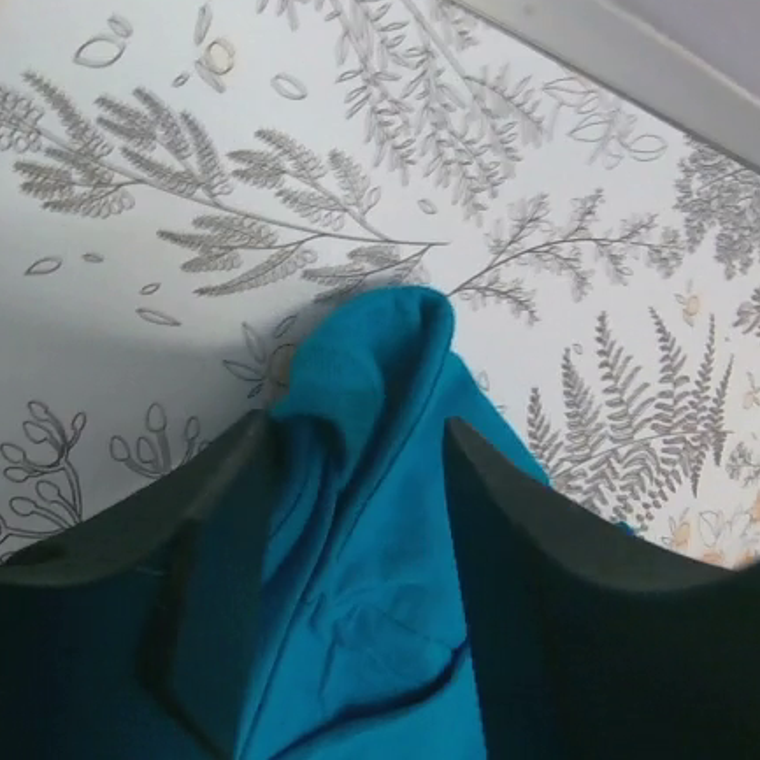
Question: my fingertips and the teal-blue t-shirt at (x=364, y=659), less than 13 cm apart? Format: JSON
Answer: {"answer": true}

